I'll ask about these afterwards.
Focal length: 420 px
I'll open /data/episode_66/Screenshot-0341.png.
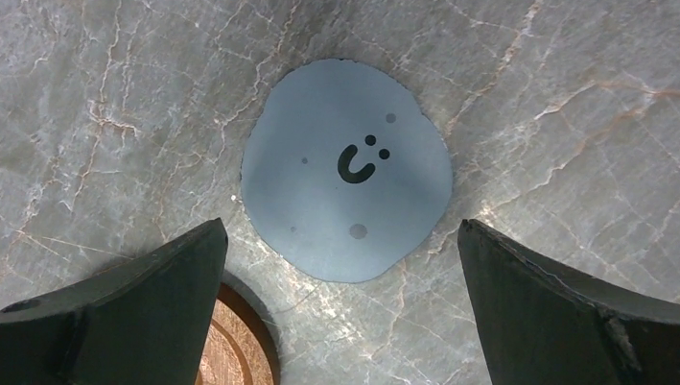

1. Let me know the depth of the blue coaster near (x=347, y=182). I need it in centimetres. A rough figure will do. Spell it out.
Seventeen centimetres
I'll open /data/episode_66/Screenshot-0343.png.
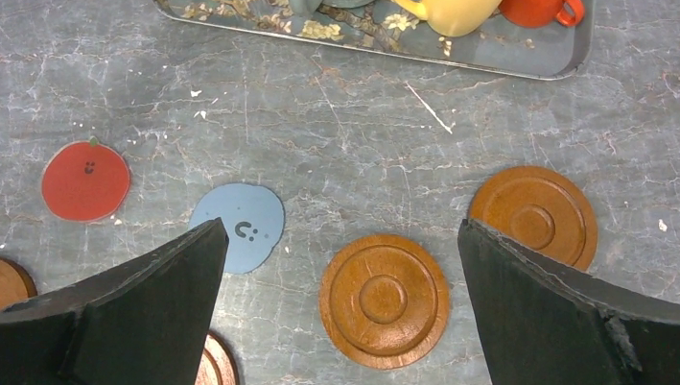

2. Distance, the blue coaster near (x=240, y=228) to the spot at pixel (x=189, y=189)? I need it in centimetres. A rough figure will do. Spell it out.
Six centimetres
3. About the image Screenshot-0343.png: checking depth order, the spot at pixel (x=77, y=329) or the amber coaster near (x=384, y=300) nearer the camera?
The spot at pixel (x=77, y=329)
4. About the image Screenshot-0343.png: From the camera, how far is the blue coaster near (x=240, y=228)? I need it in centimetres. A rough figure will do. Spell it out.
Thirty-eight centimetres
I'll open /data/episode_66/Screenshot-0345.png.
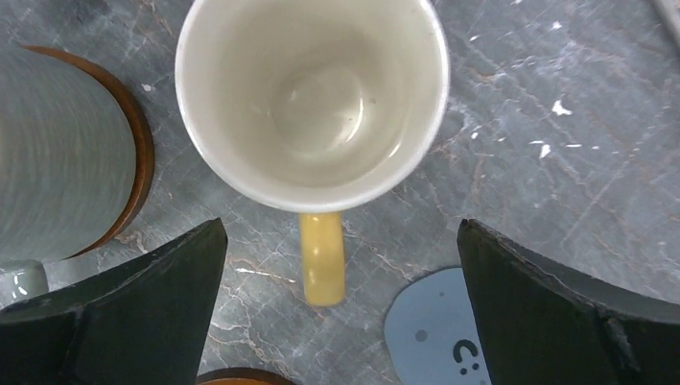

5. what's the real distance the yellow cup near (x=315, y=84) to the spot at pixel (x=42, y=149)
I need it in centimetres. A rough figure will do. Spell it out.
Twelve centimetres
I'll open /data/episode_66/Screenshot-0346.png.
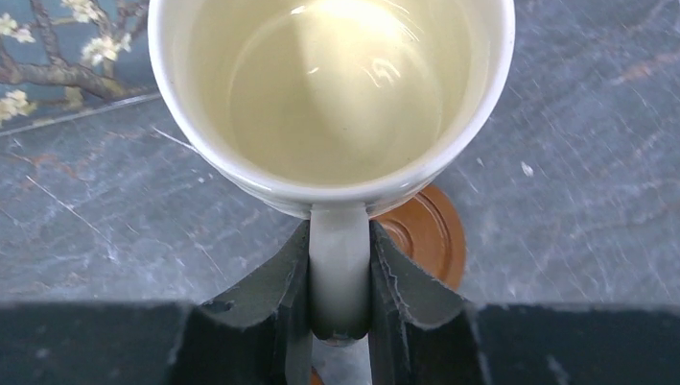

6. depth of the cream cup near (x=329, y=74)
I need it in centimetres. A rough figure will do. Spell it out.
Fifteen centimetres
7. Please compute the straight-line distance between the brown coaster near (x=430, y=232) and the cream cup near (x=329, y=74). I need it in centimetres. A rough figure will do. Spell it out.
Sixteen centimetres
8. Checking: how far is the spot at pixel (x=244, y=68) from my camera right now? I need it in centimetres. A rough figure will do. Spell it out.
Fourteen centimetres
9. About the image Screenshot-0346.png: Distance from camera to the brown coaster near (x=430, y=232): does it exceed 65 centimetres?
No
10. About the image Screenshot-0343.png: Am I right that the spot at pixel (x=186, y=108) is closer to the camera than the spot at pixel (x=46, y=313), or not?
No
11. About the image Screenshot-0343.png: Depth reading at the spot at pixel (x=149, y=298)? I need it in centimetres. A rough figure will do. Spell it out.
Nine centimetres
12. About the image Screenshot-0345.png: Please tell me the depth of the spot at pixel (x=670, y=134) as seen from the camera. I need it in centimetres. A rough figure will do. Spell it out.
Twenty-four centimetres
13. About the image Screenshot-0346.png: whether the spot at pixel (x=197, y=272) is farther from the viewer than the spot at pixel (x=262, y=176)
Yes
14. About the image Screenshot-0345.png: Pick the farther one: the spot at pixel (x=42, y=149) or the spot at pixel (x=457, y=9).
The spot at pixel (x=457, y=9)
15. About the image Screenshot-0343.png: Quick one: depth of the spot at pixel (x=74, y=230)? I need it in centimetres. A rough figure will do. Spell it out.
Thirty-nine centimetres
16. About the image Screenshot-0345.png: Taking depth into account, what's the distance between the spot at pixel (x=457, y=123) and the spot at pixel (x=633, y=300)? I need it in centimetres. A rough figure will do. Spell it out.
Sixteen centimetres
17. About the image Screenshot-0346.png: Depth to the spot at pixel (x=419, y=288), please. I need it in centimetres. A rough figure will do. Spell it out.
Eight centimetres
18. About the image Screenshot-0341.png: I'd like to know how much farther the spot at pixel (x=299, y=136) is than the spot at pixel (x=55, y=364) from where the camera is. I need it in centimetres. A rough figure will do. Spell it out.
Ten centimetres
